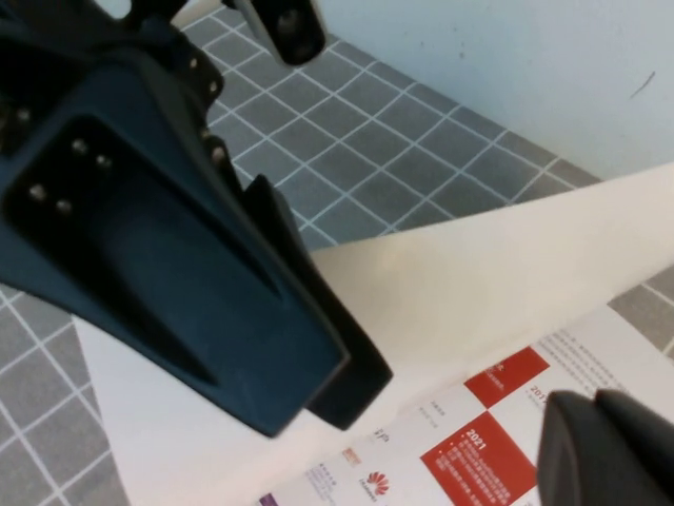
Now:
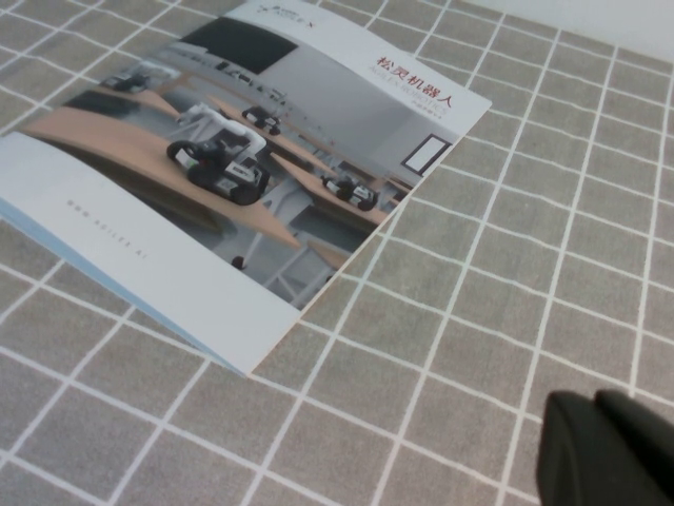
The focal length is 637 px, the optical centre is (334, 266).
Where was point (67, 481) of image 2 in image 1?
out of view
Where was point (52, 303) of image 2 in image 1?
out of view
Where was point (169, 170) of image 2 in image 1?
out of view
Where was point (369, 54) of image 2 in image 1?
out of view
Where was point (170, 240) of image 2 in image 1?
out of view
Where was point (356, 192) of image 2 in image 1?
out of view
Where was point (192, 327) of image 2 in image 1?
out of view
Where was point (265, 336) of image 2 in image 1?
out of view
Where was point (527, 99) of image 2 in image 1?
out of view
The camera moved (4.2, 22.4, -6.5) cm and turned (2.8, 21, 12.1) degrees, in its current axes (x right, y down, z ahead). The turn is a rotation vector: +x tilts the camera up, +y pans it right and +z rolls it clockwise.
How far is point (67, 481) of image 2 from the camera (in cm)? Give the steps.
In image 1: out of view, so can't triangulate
Estimated depth: about 25.4 cm
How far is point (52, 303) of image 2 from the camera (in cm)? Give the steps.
In image 1: out of view, so can't triangulate
Estimated depth: about 30.5 cm
